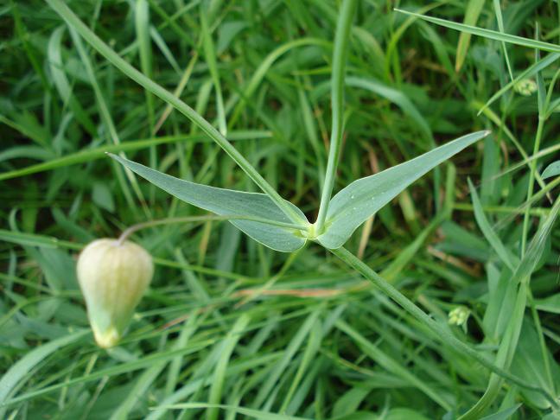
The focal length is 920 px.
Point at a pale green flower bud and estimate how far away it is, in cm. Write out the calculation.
Position in the image: (112, 285)
Edges: (105, 347), (117, 240)
Span in the image = √((117 − 105)² + (347 − 240)²) = 108 px
True span ≈ 2.4 cm
Depth = focal length × true span / span in the image = 920 × 2.4 / 108 = 20.4 cm
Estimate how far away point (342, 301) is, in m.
0.24
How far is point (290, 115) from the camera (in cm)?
27.2
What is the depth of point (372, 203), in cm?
16.0
